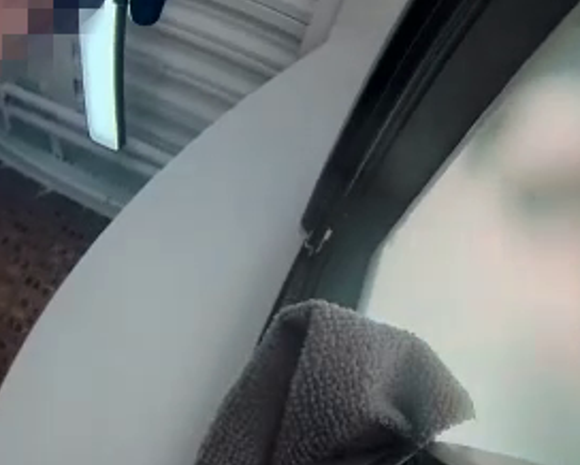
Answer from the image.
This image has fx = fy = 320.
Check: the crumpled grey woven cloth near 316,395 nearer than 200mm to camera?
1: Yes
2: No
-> 1: Yes
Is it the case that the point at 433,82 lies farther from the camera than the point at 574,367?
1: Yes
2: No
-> 1: Yes
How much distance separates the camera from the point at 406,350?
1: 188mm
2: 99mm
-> 2: 99mm
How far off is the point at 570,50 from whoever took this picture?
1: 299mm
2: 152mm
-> 2: 152mm
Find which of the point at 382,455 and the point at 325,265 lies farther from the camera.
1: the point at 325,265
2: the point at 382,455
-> 1: the point at 325,265
